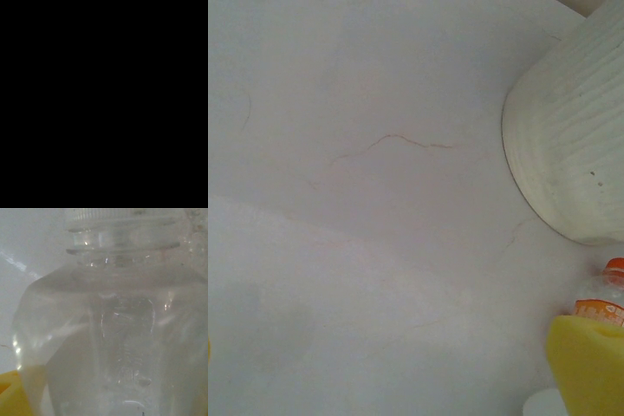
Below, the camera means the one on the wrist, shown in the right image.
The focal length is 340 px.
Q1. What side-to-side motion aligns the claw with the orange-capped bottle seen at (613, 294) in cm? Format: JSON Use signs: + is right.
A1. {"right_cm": 21.6}

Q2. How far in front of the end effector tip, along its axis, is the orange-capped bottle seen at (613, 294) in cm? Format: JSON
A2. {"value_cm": 17.4}

